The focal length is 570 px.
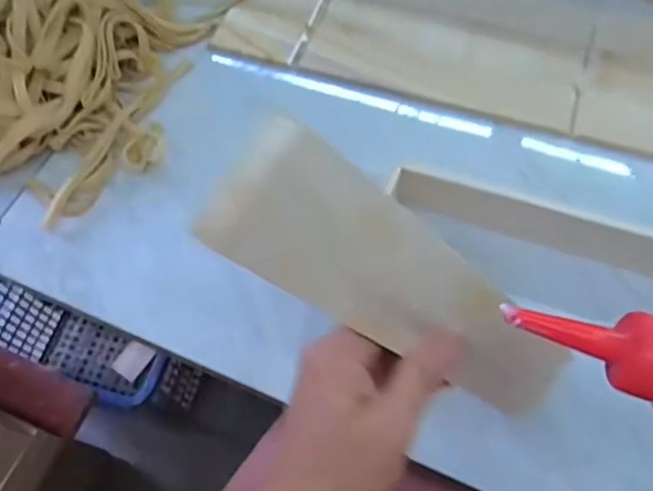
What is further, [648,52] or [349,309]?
[648,52]

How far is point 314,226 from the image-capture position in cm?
22.5

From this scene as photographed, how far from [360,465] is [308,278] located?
9.6 centimetres

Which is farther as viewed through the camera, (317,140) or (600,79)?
(600,79)

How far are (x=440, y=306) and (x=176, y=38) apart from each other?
1.449 ft

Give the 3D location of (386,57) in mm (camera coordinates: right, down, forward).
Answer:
(61, -190, 574)

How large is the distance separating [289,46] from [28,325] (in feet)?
2.62

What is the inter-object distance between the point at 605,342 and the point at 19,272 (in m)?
0.46

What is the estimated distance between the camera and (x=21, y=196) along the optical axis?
1.720 feet

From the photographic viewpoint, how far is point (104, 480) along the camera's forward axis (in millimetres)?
1002

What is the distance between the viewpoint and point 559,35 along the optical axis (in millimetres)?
589

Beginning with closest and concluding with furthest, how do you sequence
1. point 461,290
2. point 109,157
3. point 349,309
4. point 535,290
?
point 349,309 → point 461,290 → point 535,290 → point 109,157

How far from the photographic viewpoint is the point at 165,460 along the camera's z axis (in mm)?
1060

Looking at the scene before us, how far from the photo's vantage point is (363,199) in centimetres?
22.9

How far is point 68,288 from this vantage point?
48.1 centimetres

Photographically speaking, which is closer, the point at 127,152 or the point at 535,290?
the point at 535,290

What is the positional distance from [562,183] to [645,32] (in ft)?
0.71

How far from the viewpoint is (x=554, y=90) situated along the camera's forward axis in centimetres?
56.0

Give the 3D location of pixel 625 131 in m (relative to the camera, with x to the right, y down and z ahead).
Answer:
(0.283, -0.108, 0.536)

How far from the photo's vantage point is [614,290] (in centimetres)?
46.4

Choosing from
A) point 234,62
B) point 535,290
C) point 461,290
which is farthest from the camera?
point 234,62

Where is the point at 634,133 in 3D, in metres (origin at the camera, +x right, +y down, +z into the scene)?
(0.290, -0.106, 0.535)

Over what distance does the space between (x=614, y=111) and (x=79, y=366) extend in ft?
3.40
